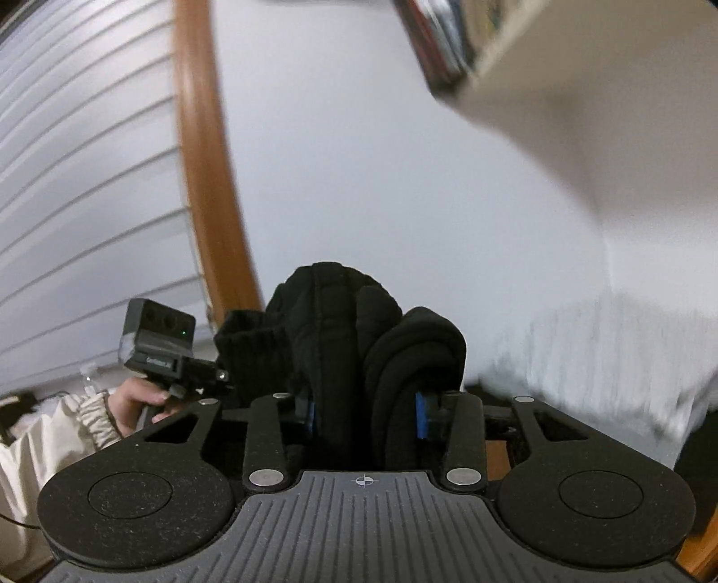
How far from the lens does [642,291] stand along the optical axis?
406 mm

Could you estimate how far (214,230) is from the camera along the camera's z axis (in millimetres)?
472

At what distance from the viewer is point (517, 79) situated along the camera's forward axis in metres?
0.36

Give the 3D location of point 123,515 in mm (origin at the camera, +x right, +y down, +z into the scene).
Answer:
(-44, 37, 40)

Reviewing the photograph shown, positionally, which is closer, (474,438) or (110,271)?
(474,438)

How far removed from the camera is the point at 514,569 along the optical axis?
3.6 cm

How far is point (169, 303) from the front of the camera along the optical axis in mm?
528

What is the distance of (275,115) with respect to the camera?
19.00 inches

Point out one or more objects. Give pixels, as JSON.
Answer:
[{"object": "cream elastic-cuffed sleeve", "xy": [54, 435]}]

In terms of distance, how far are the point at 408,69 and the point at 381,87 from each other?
0.253 ft

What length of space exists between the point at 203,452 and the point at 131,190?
651 millimetres

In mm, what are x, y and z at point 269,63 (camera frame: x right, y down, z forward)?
(-178, -455, 470)

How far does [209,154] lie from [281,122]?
13.2cm

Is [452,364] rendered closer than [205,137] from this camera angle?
Yes

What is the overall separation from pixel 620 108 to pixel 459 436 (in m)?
0.53

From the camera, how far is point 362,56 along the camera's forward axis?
49.8cm

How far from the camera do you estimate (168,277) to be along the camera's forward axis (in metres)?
0.52
